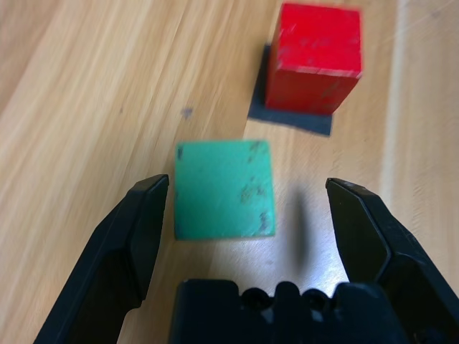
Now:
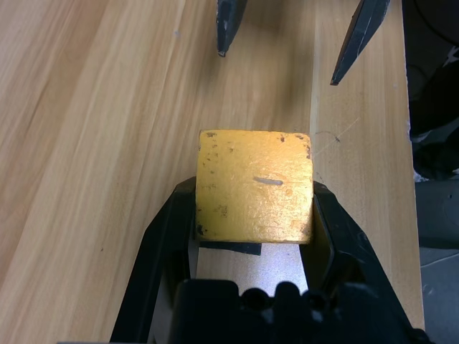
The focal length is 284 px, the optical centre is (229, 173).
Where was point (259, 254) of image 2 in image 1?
[328, 134]
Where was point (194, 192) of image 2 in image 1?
on the gripper
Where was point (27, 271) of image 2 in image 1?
[24, 126]
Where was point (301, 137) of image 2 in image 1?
moved
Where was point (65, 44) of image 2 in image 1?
out of view
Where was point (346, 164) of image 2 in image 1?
[448, 41]
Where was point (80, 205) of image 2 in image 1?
[98, 57]
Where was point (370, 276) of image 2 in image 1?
on the gripper
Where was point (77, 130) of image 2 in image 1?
out of view
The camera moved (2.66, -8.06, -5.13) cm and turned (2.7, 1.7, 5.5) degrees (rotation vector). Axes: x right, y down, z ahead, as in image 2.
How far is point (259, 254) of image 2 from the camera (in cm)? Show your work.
In image 1: (328, 134)
Lens distortion: small
Corrected for the turn = (328, 134) rotated by (-2.7, -1.7, -5.5) degrees = (315, 139)
Disparity in y = 139 − 254 = -115 px
Pixels from centre = 139 − 173 = -34 px
Depth = (focal length × move down − pixels from centre × move ahead) ÷ disparity = (284 × (-8.06) − (-34) × (-5.13)) ÷ (-115) = (-2289.04 − 174.42) ÷ (-115) = -2463.46 ÷ (-115) = 21.4 cm
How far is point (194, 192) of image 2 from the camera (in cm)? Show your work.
In image 1: it moves with the camera, so can't triangulate
Depth ≈ 10.2 cm
